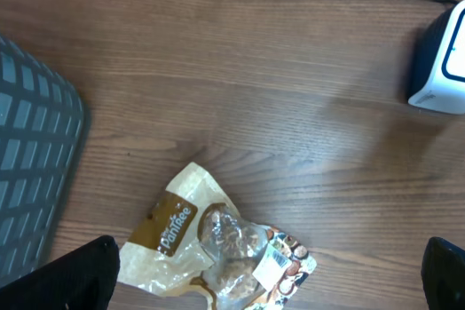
Q: How far are you from the grey plastic basket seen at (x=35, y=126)? Measure from the fingertips.
A: 28.9 centimetres
Q: what sideways move puts the gripper in line with the packet seen at (x=195, y=249)?
A: 8.8 centimetres left
Q: how far do the fingers have to go forward to get to the packet seen at (x=195, y=249)
A: 19.4 centimetres
